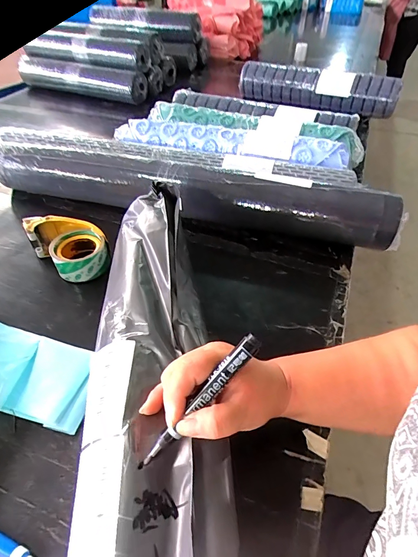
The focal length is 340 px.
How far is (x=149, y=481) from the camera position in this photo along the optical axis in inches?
10.75

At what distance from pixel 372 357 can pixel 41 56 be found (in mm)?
1488

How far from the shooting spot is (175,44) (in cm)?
149.9

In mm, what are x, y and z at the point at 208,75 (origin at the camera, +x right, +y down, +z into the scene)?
(-4, -905, 1507)

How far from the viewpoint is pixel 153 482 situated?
273 millimetres

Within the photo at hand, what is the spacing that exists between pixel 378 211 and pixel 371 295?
1179 millimetres

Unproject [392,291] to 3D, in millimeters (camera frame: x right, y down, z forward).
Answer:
(896, 65, 1655)

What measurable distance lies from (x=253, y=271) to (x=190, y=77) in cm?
123.0

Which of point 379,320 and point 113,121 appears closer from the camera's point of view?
point 113,121

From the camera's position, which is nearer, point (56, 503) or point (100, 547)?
point (100, 547)

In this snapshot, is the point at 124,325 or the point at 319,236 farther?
the point at 319,236

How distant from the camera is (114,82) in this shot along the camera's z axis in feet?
3.727

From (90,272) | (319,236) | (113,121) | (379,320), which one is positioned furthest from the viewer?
(379,320)

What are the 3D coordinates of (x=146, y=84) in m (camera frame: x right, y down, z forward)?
(-0.213, -0.658, 1.145)

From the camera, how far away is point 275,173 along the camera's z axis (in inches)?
25.53

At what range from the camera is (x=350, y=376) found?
1.073 ft

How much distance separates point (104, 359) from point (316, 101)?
3.473ft

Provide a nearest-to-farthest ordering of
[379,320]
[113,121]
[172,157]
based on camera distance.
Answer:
[172,157], [113,121], [379,320]

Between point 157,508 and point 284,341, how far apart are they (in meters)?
0.284

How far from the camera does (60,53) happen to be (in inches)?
47.62

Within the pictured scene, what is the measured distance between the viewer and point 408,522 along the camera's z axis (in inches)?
7.31

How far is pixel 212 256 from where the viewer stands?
59.3 centimetres

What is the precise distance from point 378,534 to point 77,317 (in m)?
0.438
